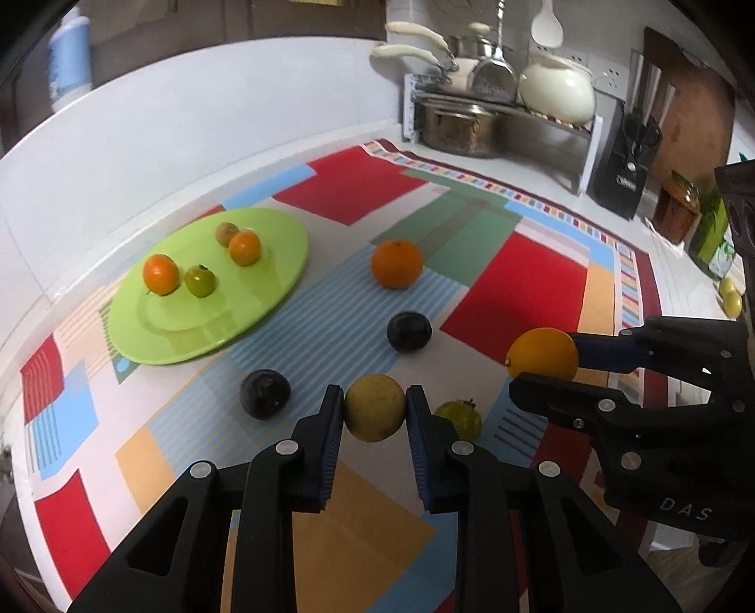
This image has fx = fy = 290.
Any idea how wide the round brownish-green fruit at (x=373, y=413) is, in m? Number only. 0.024
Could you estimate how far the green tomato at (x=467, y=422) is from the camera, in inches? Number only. 5.3
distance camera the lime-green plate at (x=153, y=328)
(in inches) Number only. 7.8
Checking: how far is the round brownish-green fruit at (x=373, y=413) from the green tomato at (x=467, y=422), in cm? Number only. 5.6
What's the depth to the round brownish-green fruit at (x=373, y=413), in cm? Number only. 11.0
